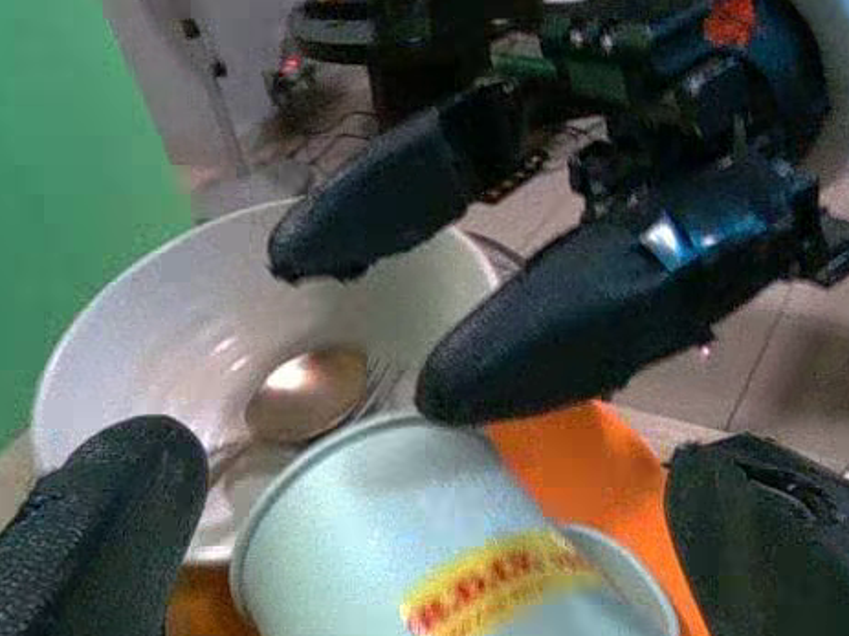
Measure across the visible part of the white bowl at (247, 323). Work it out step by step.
Physical span ≈ 16.4 cm
Opposite edges: (45, 372), (491, 266)
Span in the image = sqrt((491 - 45)^2 + (372 - 266)^2) = 458 px
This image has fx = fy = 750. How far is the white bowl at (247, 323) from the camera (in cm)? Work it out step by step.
Distance from the camera = focal length * physical span / span in the image = 750 * 16.4 / 458 = 26.9 cm
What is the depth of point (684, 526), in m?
0.096
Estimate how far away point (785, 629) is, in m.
0.074
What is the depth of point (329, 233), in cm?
18.6
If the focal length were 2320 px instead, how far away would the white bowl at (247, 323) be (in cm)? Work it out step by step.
Distance from the camera = focal length * physical span / span in the image = 2320 * 16.4 / 458 = 83.1 cm
